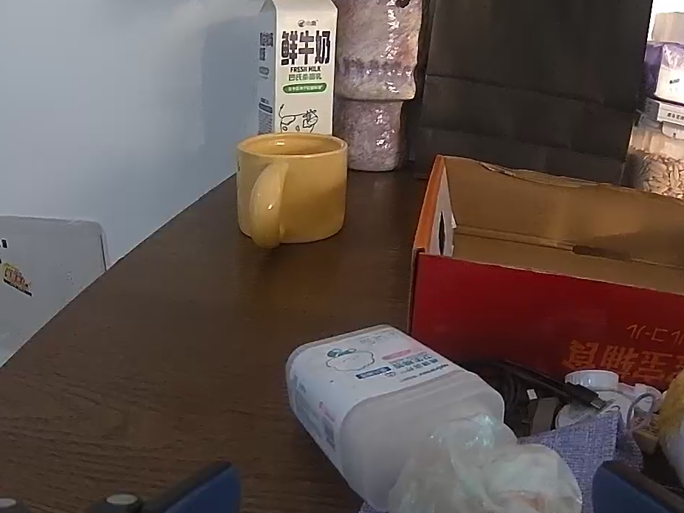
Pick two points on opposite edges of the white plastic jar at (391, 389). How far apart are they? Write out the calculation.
Real size: about 6.4 cm
Edge pixels: (319, 446), (438, 354)
Size in the image = sqrt((438 - 319)^2 + (446 - 354)^2) = 150 px
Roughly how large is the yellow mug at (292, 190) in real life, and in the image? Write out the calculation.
Real size: about 9.1 cm
Edge pixels: (237, 190), (345, 190)
Size in the image = 345 - 237 = 108 px
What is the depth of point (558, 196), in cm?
47.4
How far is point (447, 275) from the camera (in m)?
0.276
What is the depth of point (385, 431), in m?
0.201
